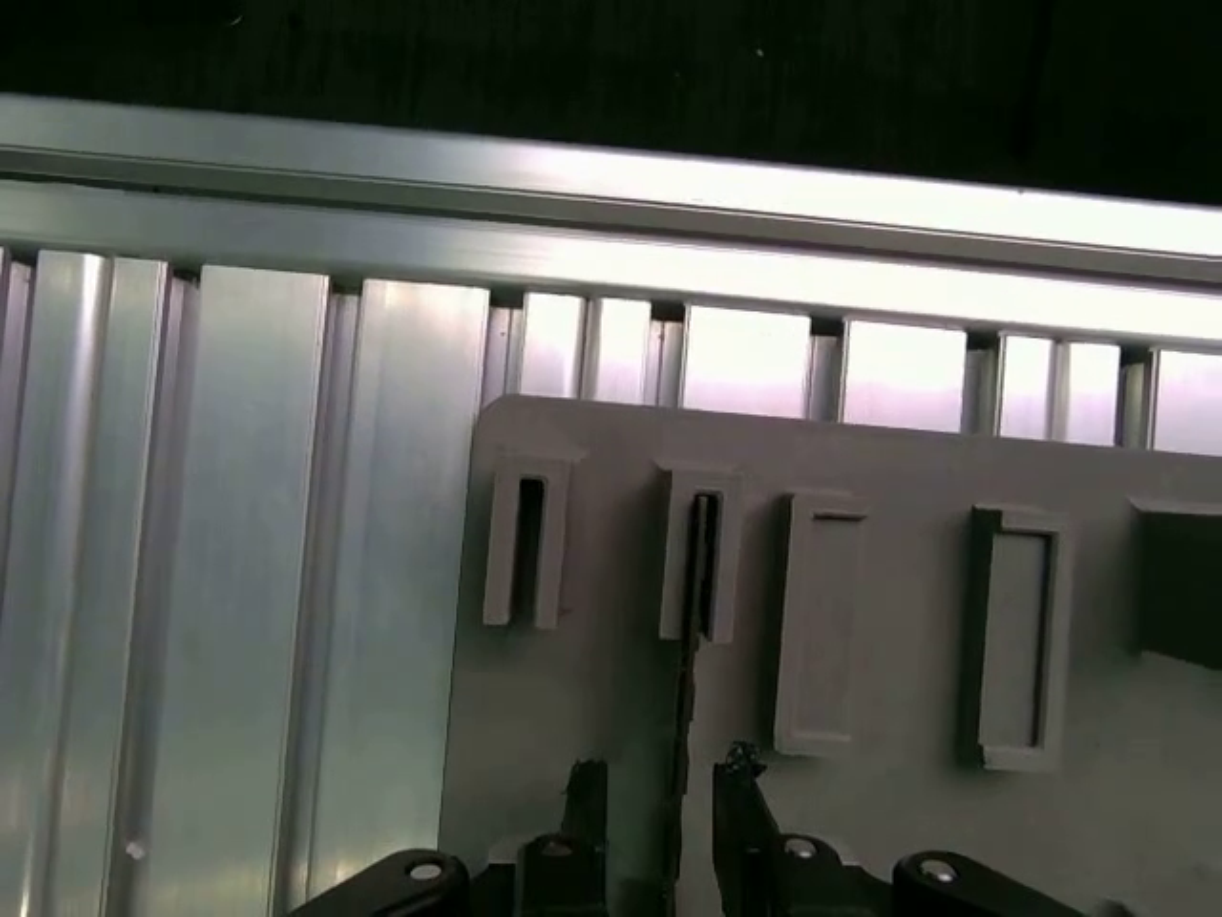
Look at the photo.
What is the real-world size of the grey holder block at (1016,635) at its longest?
2.3in
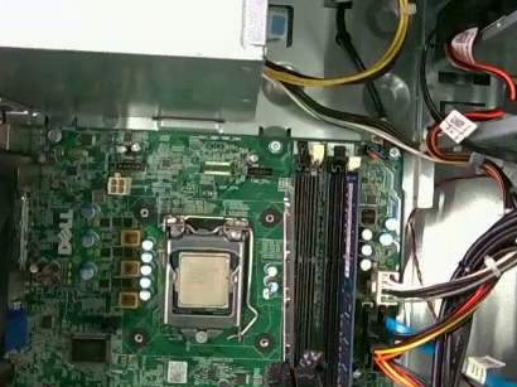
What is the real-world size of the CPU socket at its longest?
2.8in
